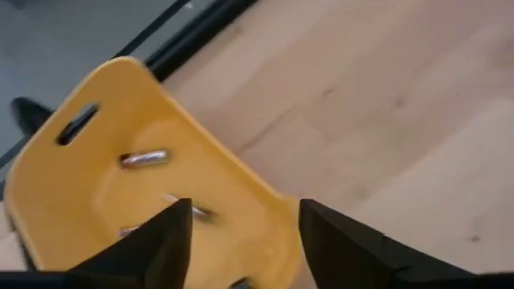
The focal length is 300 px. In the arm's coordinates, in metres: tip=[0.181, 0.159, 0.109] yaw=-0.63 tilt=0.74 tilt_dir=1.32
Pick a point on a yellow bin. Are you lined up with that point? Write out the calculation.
Yellow bin: at (82, 193)
Where the gripper would land if it went straight down: (288, 240)
Error right in the picture ≈ -0.174 m
Error up in the picture ≈ 0.042 m
Picture right, in the arm's axes = (cos(yaw), sin(yaw)) = (cos(-0.63), sin(-0.63)) = (0.808, -0.589)
Picture up, in the arm's axes = (-sin(yaw), cos(yaw)) = (0.589, 0.808)
Move = error right * picture right + error up * picture up = -0.174 * (0.808, -0.589) + 0.042 * (0.589, 0.808) = (-0.116, 0.136) m
New position = tip + move = (0.181, 0.159) + (-0.116, 0.136) = (0.065, 0.295) m
Distance to move = sqrt((-0.116)^2 + 0.136^2) = 0.179 m
Lined up (within 0.02 m)? 0.179 >= 0.02, so no
